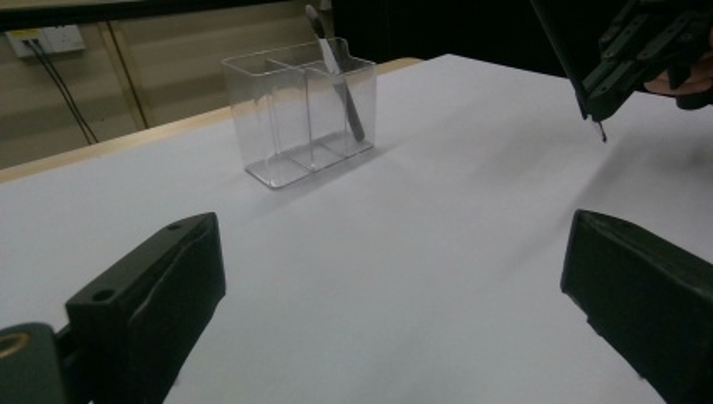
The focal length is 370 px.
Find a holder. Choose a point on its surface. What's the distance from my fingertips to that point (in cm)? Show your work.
Where the fingertips would meet: at (388, 226), depth ≈ 11.4 cm
Holder: at (303, 108), depth ≈ 29.9 cm
Forward = object depth − fingertip depth = 29.9 − 11.4 = 18.5 cm
Right of the fingertips ≈ -5.4 cm
Down from the fingertips ≈ -8.4 cm
Total distance = √(forward² + right² + down²) = √(18.5² + (-5.4)² + (-8.4)²) = 21.0 cm
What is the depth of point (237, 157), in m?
0.370
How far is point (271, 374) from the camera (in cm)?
18.2
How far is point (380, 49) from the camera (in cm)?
151.5
